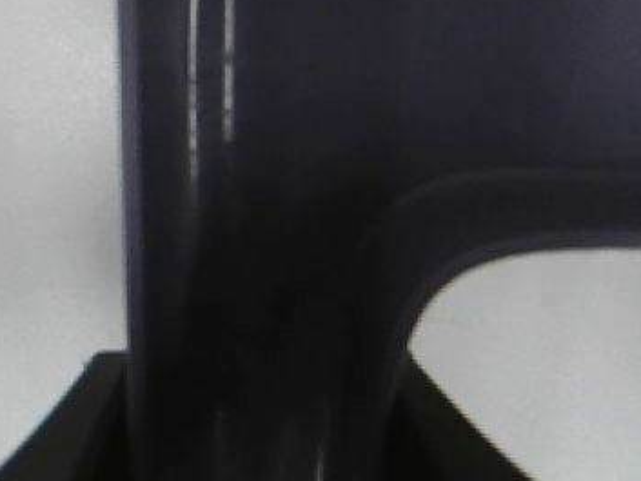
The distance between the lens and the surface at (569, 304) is 18.1 cm.
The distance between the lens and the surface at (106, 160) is 16.6 cm.
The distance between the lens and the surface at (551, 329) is 18.2 cm.
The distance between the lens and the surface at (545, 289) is 18.0 cm.
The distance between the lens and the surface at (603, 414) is 18.8 cm.
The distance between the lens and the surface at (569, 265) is 18.0 cm.
